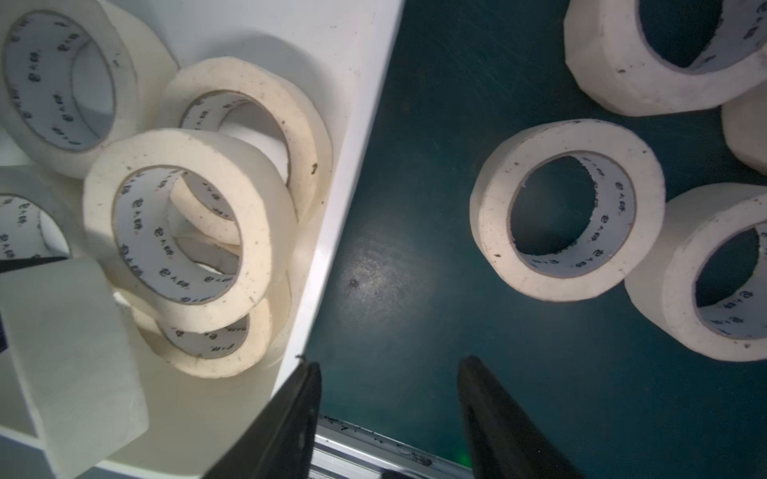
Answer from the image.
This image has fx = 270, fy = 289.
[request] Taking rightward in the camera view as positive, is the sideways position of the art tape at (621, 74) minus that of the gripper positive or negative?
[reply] Positive.
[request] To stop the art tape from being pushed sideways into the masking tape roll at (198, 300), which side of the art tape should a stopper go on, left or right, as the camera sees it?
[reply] Left.
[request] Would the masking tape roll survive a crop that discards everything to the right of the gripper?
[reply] Yes.
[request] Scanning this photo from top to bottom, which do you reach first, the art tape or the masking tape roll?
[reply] The art tape.
